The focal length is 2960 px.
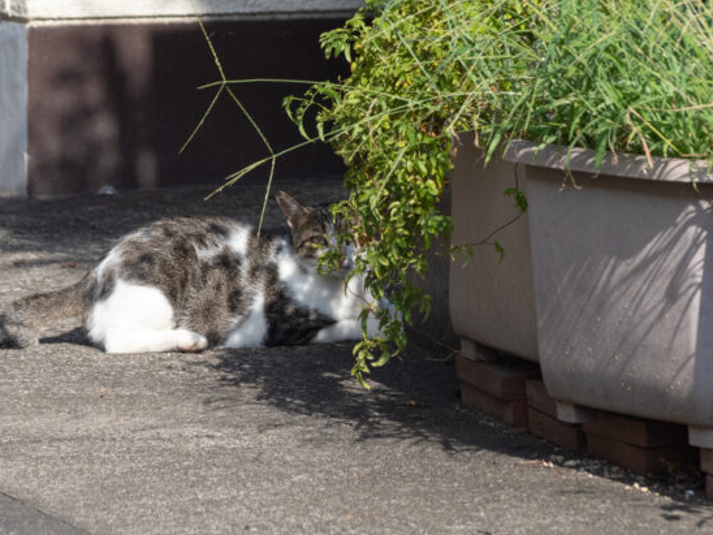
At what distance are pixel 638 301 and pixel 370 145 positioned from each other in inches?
50.9

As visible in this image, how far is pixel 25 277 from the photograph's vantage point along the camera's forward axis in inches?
480

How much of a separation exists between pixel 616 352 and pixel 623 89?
64cm

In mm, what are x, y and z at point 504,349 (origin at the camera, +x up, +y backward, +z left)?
(-230, -8317, -415)

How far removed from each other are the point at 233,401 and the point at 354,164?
3.35 feet

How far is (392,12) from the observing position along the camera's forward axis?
819cm

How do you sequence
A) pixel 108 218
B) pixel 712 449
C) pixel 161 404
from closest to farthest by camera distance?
pixel 712 449 → pixel 161 404 → pixel 108 218

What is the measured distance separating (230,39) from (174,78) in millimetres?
402

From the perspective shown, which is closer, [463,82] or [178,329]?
[463,82]

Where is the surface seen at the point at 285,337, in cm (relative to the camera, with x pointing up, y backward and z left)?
(-25, -1065, 26)

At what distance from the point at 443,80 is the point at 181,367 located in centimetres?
232

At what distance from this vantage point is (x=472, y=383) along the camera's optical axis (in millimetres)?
8815

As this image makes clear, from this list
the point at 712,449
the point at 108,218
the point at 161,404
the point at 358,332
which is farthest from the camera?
the point at 108,218

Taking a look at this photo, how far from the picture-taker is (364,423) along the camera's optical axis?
8569 millimetres

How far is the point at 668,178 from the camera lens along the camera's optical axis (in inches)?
264

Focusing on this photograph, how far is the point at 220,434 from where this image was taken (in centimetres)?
833

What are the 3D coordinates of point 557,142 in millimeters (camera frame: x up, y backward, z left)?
(311, -7364, -500)

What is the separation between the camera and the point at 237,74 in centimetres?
1616

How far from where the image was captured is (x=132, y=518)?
7006 mm

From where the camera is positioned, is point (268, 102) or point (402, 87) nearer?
point (402, 87)

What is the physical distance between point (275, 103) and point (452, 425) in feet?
25.8

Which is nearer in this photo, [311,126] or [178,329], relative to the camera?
[178,329]

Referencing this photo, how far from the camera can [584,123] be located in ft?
23.7
